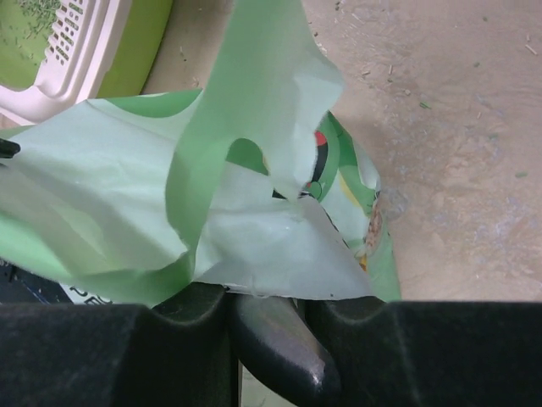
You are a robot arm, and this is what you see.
By my estimate, the surface at (481, 326) is 33 mm from the camera.
From where the picture was taken, the surface at (168, 255) is about 99 mm away.
The range from the camera to the surface at (28, 362) is 31 mm.
Between the surface at (318, 329) and the surface at (496, 248), the nearer to the camera turns out to be the surface at (318, 329).
Measured from the camera, the surface at (16, 88) is 307 mm away.
A string stretched from the surface at (16, 88) to the surface at (168, 255) would measure 322 mm.
Along the camera's viewing axis, the surface at (144, 208) is 104 mm out.
